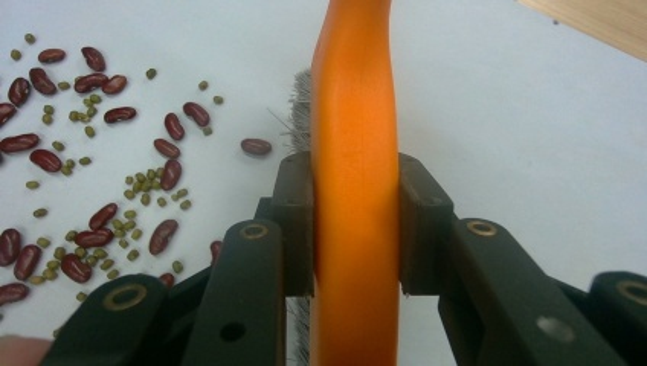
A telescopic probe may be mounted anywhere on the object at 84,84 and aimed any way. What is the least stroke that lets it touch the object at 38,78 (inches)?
Approx. 0.4 inches
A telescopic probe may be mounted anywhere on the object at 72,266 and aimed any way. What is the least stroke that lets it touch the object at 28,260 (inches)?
Approx. 0.4 inches
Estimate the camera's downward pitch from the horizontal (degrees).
Approx. 71 deg
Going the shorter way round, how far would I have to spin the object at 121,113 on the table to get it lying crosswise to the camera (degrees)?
Approx. 17 deg
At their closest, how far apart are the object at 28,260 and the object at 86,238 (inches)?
Approx. 0.6 inches
